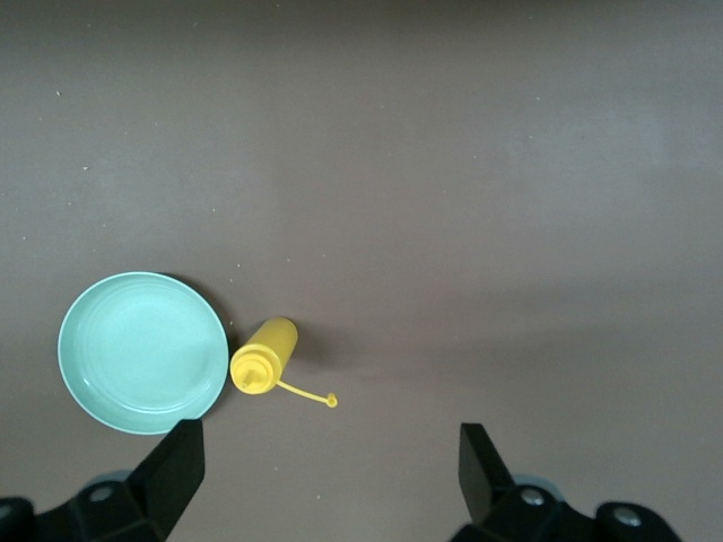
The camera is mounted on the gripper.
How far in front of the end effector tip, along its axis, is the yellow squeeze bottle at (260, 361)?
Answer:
about 8.9 in
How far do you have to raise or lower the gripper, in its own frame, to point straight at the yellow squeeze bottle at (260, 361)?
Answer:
1.8 in down
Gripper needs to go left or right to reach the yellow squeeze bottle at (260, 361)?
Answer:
left
